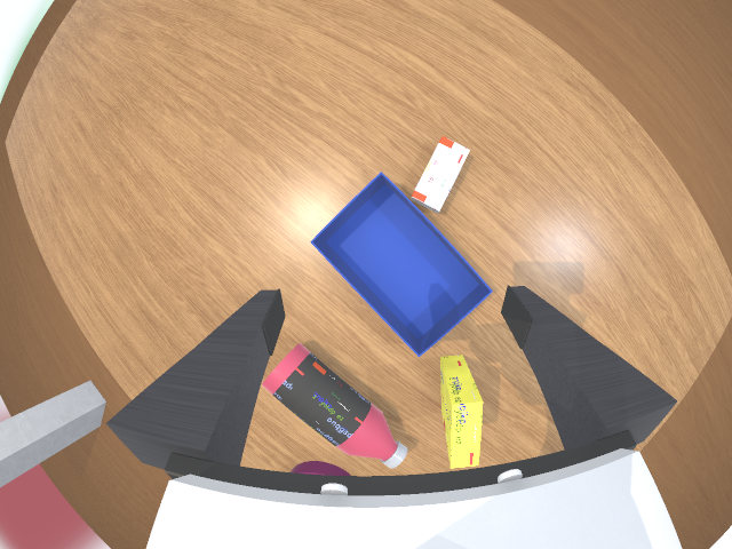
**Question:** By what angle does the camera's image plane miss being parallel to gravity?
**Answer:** 80°

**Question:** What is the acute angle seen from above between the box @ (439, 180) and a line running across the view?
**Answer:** 63°

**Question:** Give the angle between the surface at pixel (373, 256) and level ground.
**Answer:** 0°

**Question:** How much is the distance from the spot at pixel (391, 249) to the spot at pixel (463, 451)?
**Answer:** 19.9 centimetres

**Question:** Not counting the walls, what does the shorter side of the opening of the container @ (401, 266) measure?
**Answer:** 8.5 centimetres

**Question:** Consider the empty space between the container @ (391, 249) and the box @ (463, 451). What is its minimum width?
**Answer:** 2.9 centimetres

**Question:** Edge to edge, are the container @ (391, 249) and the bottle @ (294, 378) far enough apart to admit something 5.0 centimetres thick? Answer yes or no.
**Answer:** yes

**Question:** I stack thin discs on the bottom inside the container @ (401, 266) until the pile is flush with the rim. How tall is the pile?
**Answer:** 4.5 centimetres

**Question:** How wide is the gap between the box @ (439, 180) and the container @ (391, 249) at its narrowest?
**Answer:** 0.5 centimetres

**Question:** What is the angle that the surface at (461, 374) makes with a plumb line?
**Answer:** 0°

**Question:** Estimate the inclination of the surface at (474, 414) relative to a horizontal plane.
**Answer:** 0°

